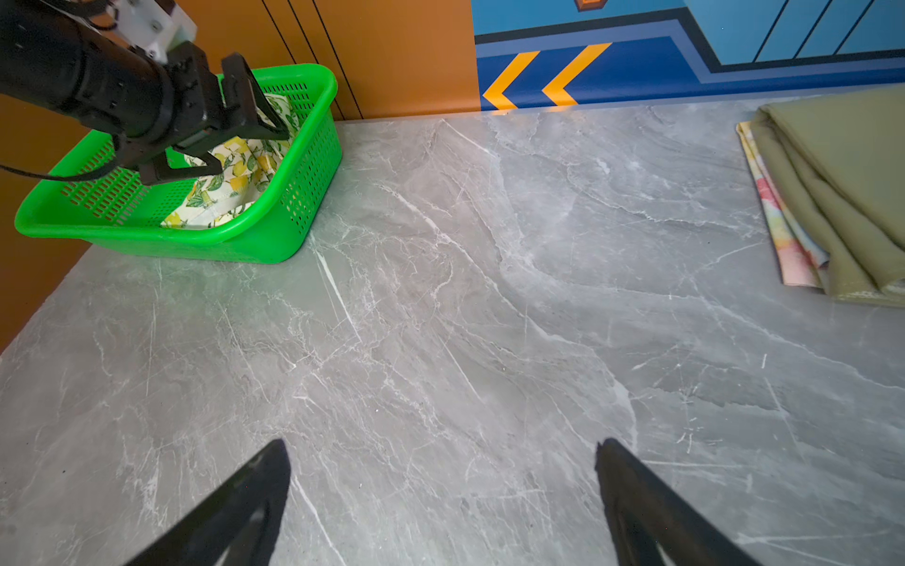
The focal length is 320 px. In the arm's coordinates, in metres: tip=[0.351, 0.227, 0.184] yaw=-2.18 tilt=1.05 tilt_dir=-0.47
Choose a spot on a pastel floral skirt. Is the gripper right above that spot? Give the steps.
Pastel floral skirt: at (784, 230)
Spot straight below the gripper: (489, 475)
Error right in the picture ≈ 0.268 m
Error up in the picture ≈ 0.168 m
Picture right, in the arm's axes = (cos(yaw), sin(yaw)) = (cos(-2.18), sin(-2.18)) = (-0.572, -0.820)
Picture up, in the arm's axes = (-sin(yaw), cos(yaw)) = (0.820, -0.572)
Move = error right · picture right + error up · picture up = 0.268 · (-0.572, -0.820) + 0.168 · (0.820, -0.572) = (-0.016, -0.316) m
Goal = tip + move = (0.351, 0.227) + (-0.016, -0.316) = (0.335, -0.089) m
Distance to move = √((-0.016)² + (-0.316)²) = 0.316 m
Lined up (within 0.02 m)? 0.316 ≥ 0.02, so no
